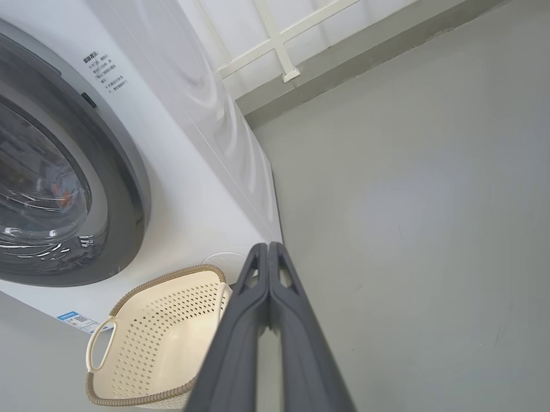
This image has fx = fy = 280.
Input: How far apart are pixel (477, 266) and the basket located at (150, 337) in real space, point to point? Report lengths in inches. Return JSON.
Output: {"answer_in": 23.9}
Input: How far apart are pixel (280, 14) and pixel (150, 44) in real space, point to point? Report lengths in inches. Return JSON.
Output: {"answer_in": 29.4}
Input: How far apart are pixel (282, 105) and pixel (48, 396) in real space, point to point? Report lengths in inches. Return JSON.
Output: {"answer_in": 43.2}
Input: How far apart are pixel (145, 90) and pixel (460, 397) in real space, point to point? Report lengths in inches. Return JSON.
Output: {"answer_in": 20.3}
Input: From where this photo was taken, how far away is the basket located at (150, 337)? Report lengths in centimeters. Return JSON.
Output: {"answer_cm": 57.1}
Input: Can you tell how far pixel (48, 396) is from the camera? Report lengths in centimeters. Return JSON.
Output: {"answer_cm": 63.8}
